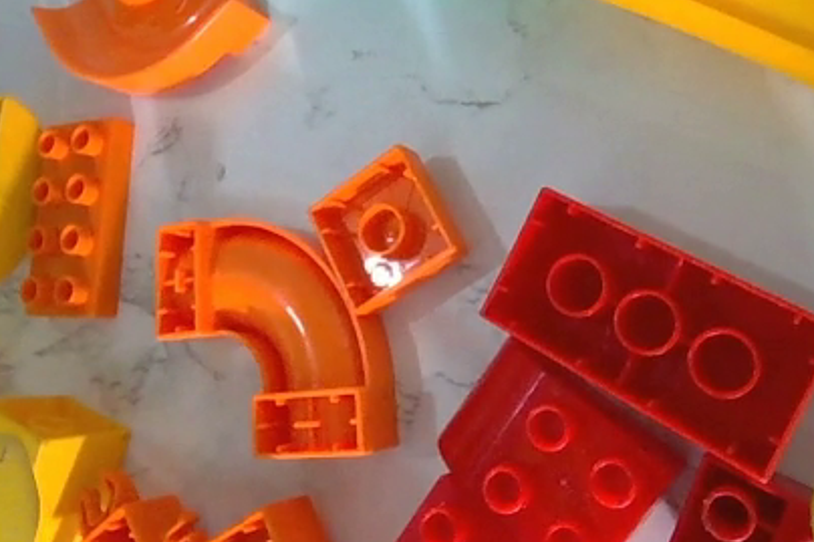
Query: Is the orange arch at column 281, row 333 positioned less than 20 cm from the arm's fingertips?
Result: Yes.
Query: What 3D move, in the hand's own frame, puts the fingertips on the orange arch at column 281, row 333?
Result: Left: 3.8 cm; down: 5.2 cm; forward: 10.1 cm.
